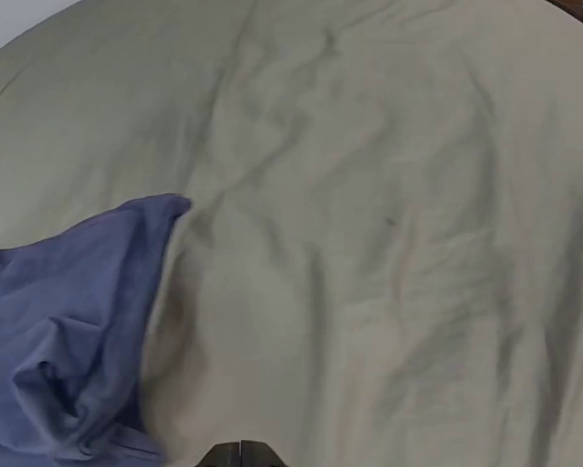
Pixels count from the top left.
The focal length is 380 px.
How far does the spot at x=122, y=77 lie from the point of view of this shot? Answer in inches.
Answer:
15.6 in
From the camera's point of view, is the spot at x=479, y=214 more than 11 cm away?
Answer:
yep
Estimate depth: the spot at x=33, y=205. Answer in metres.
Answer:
0.289 m
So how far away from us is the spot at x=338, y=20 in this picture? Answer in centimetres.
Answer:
38.5 cm
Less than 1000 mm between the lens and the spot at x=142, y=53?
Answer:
yep
